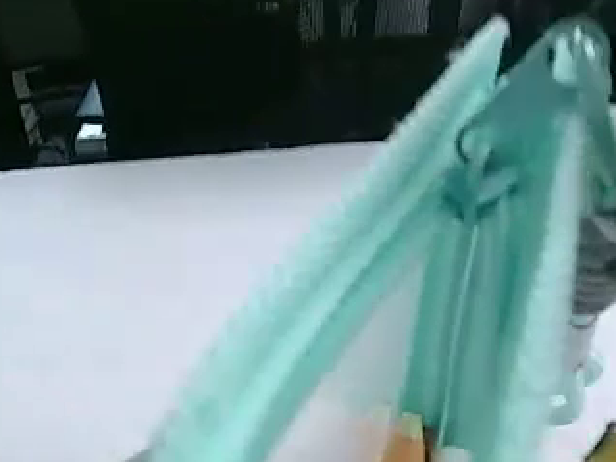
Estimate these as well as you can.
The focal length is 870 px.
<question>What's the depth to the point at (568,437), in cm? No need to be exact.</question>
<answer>33 cm.</answer>
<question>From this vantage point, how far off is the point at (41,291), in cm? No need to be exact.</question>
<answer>42 cm.</answer>
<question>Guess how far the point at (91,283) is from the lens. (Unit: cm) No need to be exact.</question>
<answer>42 cm.</answer>
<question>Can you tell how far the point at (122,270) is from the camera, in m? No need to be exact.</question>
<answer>0.43 m.</answer>
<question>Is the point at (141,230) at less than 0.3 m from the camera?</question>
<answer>No.</answer>
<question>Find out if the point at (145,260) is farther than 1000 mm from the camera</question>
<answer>No.</answer>
